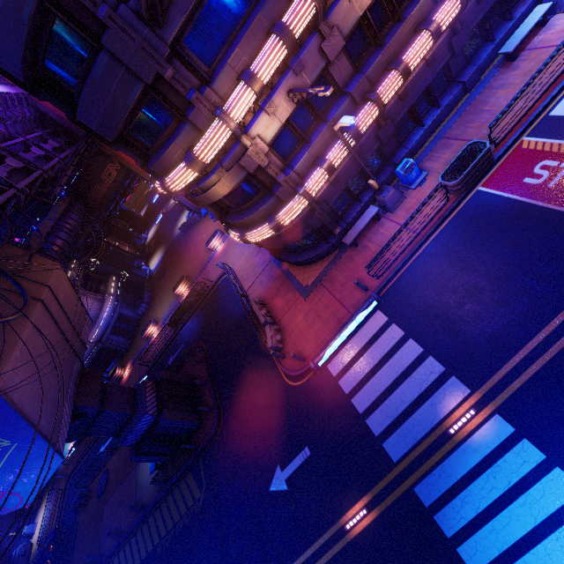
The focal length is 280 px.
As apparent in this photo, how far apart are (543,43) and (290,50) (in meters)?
12.5

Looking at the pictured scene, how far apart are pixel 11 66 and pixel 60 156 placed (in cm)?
1614

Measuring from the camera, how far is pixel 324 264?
17.0 meters

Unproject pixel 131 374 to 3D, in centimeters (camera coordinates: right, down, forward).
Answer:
(-1623, 1005, 3047)

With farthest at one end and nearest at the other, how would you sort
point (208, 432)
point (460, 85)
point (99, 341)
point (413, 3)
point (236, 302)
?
1. point (99, 341)
2. point (236, 302)
3. point (208, 432)
4. point (460, 85)
5. point (413, 3)

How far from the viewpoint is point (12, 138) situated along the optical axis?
67.5 ft

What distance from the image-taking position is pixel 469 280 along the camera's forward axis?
11.2 meters

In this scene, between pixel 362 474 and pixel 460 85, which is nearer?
pixel 362 474

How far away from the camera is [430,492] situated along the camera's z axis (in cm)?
930

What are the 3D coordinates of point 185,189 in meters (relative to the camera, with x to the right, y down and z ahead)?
(-5.16, -4.97, 15.07)

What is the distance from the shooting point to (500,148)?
12.4m

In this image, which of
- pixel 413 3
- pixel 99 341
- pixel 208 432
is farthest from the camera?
pixel 99 341

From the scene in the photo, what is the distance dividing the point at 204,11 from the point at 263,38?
6.99 feet

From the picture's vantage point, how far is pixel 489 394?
9305 mm

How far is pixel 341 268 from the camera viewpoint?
1592cm

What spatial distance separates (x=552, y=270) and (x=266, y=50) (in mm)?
12397

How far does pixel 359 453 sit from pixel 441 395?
13.2ft

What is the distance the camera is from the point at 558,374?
8398mm

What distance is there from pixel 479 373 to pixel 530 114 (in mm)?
11300

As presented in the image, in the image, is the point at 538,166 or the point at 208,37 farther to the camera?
the point at 538,166

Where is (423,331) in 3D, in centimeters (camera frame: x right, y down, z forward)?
(581, 205, 1159)

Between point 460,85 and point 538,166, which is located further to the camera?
point 460,85

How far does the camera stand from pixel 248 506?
1386cm
